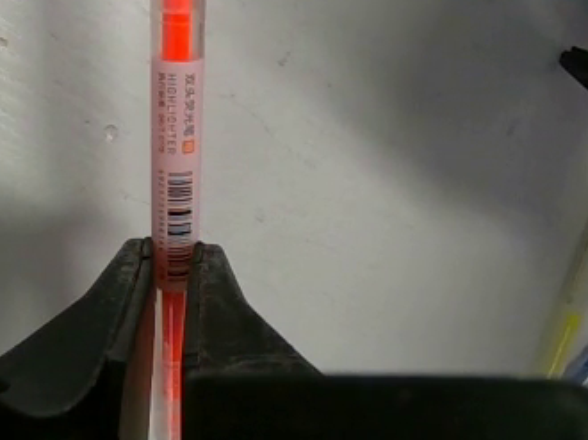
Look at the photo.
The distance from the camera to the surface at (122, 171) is 17.5 cm.
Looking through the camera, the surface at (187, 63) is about 13.2 cm away.
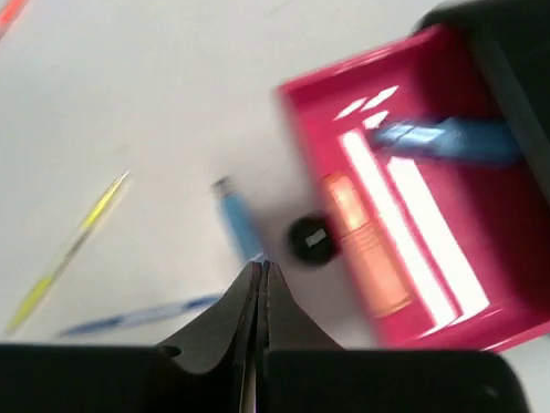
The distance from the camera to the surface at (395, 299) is 22.9 cm.
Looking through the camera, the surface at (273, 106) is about 40.1 cm away.
